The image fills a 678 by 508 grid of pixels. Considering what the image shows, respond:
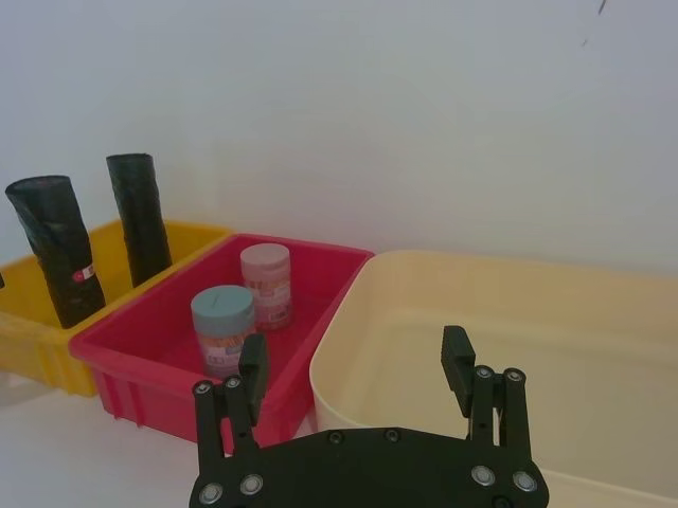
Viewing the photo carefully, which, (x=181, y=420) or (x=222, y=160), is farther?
(x=222, y=160)

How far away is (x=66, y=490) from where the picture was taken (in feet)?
0.908

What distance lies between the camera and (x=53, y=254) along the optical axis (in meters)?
0.356

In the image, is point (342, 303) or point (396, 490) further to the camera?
point (342, 303)

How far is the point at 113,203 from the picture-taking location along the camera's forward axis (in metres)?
0.631

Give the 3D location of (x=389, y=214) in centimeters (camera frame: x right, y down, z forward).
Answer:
(5.7, -4.7, 49.2)

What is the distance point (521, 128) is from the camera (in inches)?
15.59

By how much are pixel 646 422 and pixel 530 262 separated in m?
0.160

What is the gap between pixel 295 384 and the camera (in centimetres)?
27.9

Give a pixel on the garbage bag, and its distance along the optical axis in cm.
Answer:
(53, 249), 35.4 cm

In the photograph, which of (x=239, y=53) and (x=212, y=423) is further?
(x=239, y=53)

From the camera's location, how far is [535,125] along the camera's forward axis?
390mm

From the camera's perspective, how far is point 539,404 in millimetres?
342

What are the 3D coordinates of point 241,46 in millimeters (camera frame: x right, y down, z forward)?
(-113, -236, 468)

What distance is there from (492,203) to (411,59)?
168mm

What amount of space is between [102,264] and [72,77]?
0.270m

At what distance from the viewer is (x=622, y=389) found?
13.94 inches

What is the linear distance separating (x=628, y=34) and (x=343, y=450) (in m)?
0.403
